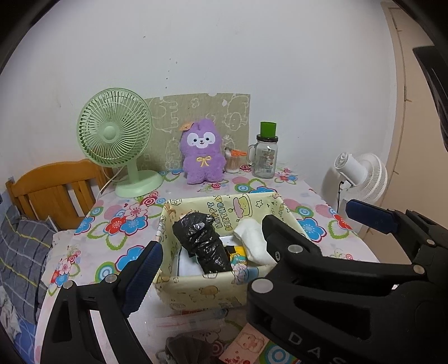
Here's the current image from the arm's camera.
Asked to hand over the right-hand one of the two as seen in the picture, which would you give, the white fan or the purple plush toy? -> The white fan.
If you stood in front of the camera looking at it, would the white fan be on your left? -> Yes.
